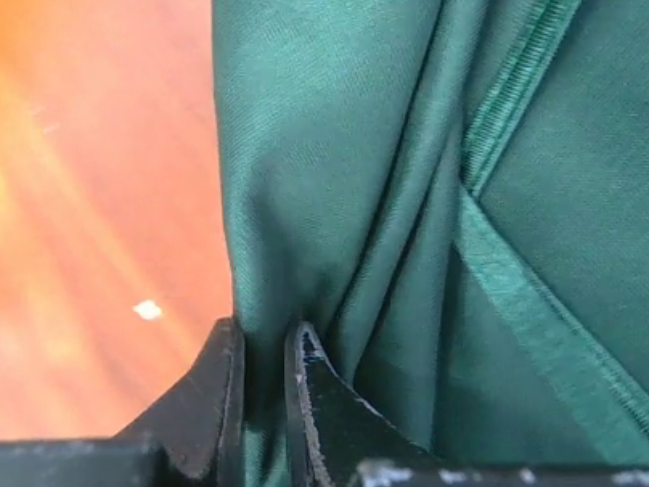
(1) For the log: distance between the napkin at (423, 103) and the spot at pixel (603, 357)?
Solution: About 5.5 cm, straight-line.
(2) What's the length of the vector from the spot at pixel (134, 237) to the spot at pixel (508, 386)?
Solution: About 12.2 cm apart.
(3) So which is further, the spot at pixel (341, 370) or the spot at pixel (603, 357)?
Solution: It's the spot at pixel (341, 370).
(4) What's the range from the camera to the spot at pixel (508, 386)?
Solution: 12.3 cm, roughly.
